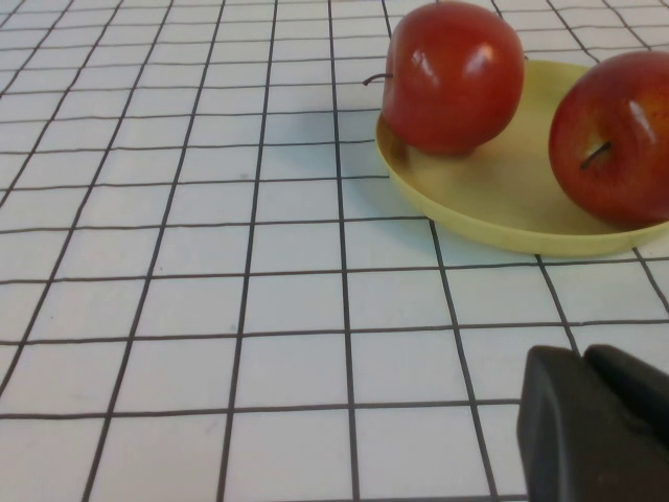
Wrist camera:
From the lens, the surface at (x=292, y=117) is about 424 millimetres away.
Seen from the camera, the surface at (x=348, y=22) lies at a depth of 540 millimetres.
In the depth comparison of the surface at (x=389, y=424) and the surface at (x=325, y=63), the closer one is the surface at (x=389, y=424).
